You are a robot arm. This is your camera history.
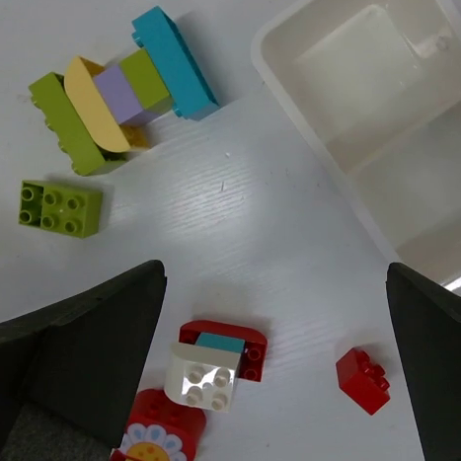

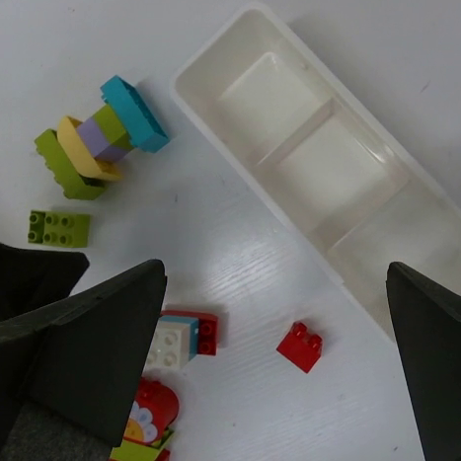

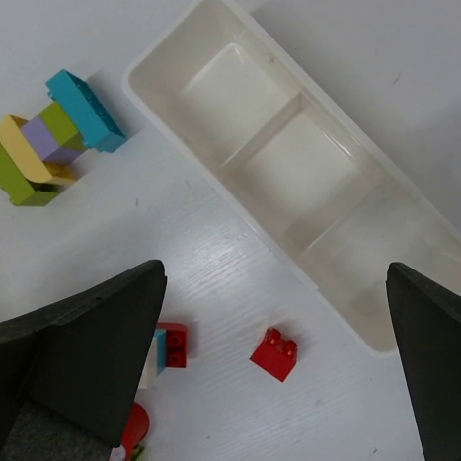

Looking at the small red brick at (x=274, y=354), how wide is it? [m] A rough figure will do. about 0.03 metres
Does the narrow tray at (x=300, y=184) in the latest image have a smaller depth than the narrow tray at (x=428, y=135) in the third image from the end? no
